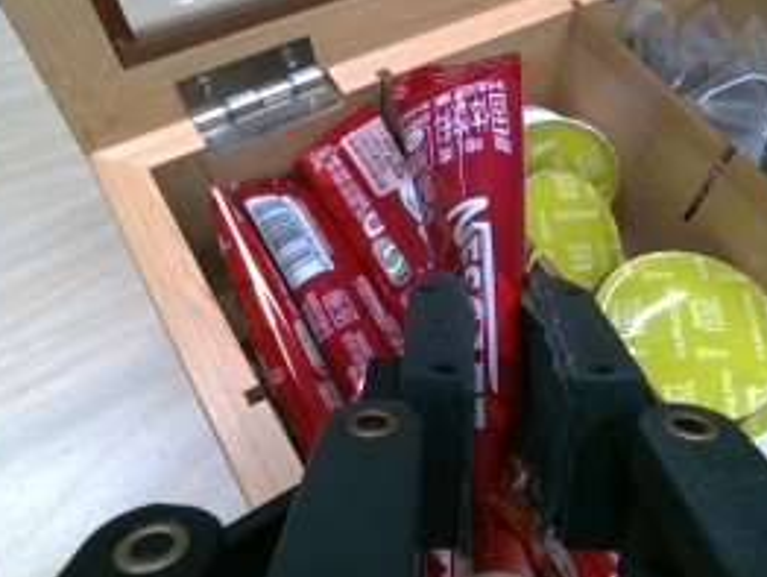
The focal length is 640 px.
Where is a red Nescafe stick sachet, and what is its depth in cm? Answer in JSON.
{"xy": [308, 396], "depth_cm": 12.5}
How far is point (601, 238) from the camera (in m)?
0.196
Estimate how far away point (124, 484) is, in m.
0.189
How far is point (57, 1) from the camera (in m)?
0.141
